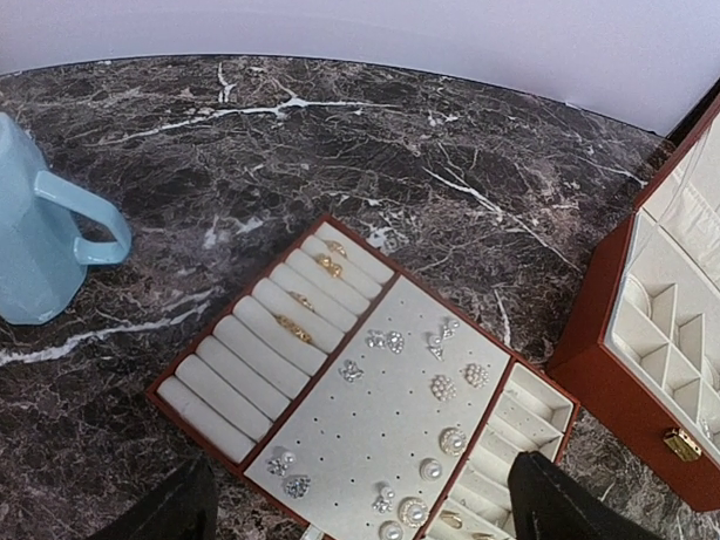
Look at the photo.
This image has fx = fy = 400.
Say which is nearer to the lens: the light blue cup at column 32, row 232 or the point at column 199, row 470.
the point at column 199, row 470
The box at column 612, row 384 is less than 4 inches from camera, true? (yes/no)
no
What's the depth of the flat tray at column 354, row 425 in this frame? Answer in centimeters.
19.3 centimeters
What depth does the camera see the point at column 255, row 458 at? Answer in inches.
6.8 inches
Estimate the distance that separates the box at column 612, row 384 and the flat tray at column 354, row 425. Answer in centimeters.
17.5 centimeters
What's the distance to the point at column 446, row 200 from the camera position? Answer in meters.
0.326 meters
